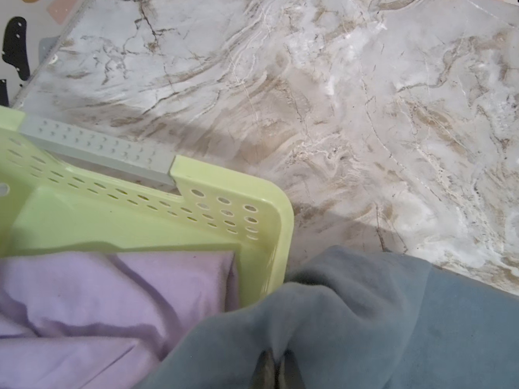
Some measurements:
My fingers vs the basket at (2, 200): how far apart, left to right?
19 centimetres left.
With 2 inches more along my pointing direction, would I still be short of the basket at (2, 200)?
Yes.
